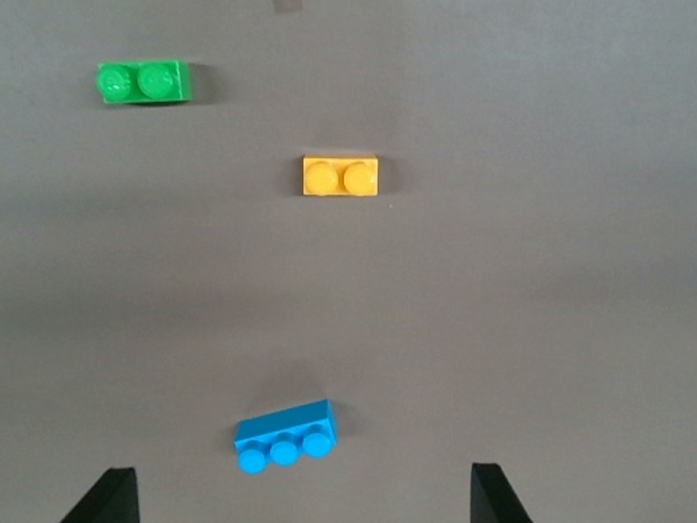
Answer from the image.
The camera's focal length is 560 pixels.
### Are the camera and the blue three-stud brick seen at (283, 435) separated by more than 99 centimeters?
Nope

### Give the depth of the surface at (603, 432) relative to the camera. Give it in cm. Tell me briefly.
It's about 60.1 centimeters away.

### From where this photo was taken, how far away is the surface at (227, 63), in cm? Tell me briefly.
47.5 centimeters, roughly.

